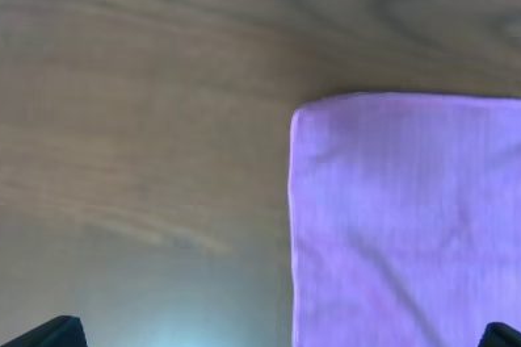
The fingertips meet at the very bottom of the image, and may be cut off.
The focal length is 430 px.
**what's the side-to-side gap from the fingers to the purple cloth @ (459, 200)
No need to be exact.**
159mm right

**What is the depth gap between the gripper fingertips and the purple cloth, along the approach direction only? No need to be exact.**
~260mm

